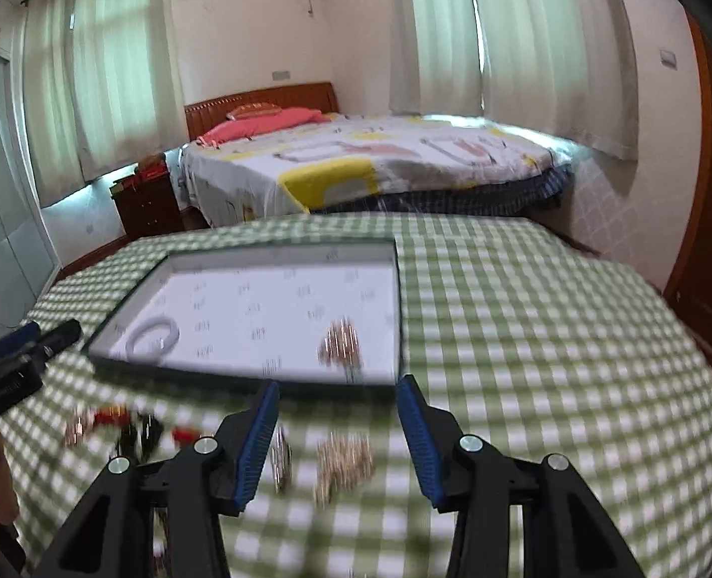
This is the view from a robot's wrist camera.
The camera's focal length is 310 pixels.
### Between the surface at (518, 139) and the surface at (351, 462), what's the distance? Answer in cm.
152.3

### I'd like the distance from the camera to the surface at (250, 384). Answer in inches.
8.3

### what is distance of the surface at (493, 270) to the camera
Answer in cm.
36.3

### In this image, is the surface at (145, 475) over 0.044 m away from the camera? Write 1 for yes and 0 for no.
1

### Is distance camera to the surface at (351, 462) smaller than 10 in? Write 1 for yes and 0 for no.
1

